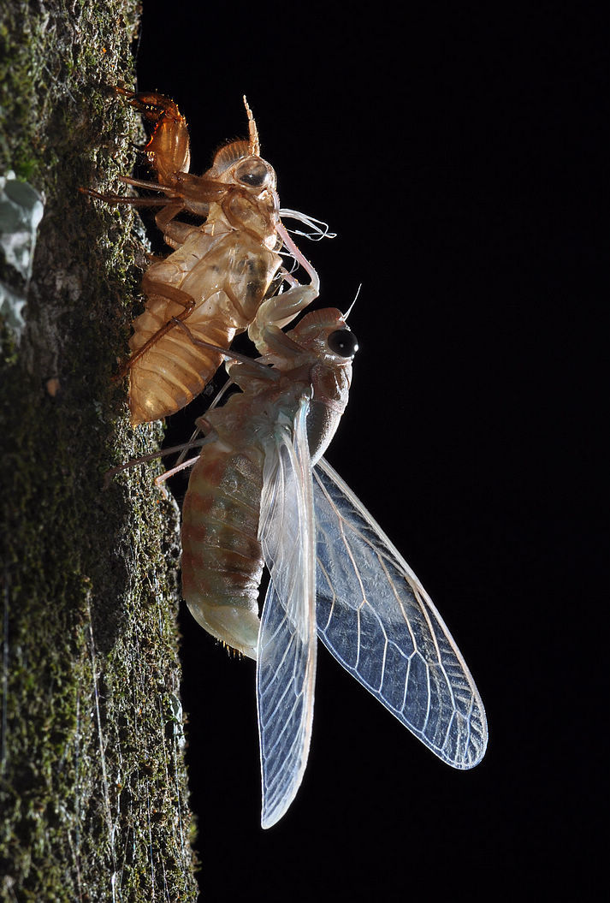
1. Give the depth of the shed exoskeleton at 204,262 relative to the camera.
About 5.2 inches
